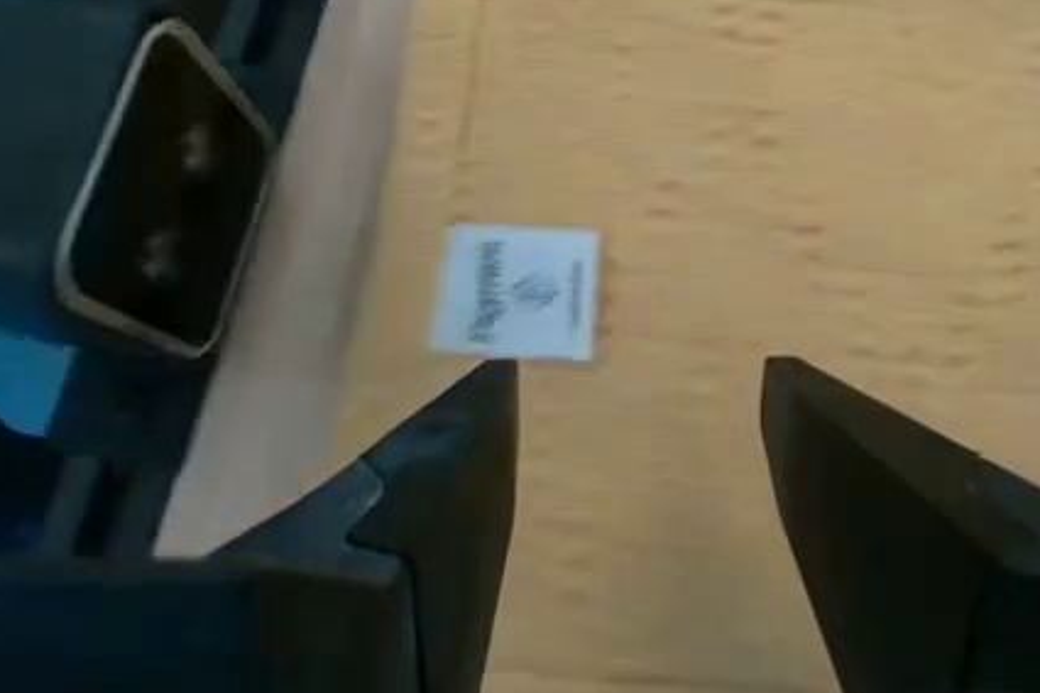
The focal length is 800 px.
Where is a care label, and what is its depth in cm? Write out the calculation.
Position in the image: (517, 292)
Opposite edges: (438, 289), (597, 296)
Span in pixels = √((597 − 438)² + (296 − 289)²) = 159 px
True span ≈ 3.0 cm
Distance = focal length × true span ÷ span in pixels = 800 × 3.0 ÷ 159 = 15.1 cm
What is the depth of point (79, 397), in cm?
14.1
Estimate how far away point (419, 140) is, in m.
0.16
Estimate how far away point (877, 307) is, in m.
0.15
